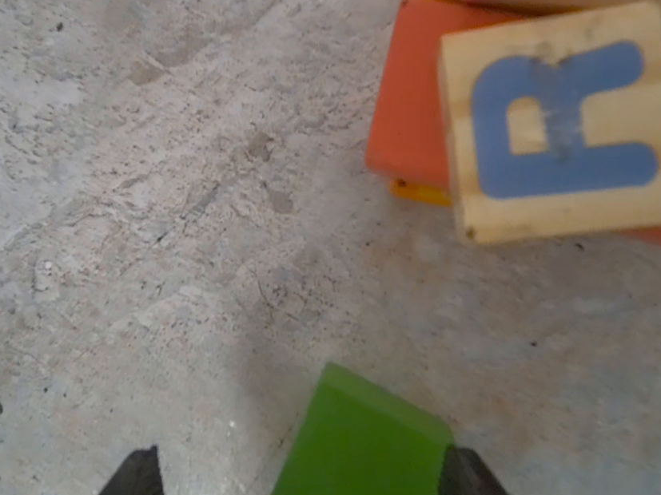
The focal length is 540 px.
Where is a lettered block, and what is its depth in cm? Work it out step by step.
Location: (563, 121)
Endpoints: (546, 19), (578, 232)
Size in the image = sqrt((578 - 546)^2 + (232 - 19)^2) = 215 px
Actual size: about 2.9 cm
Distance = focal length * actual size / size in the image = 540 * 2.9 / 215 = 7.3 cm
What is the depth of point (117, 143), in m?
0.135
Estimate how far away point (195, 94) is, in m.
0.132
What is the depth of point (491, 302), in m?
0.117
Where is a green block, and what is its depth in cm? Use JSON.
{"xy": [355, 493], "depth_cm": 10.4}
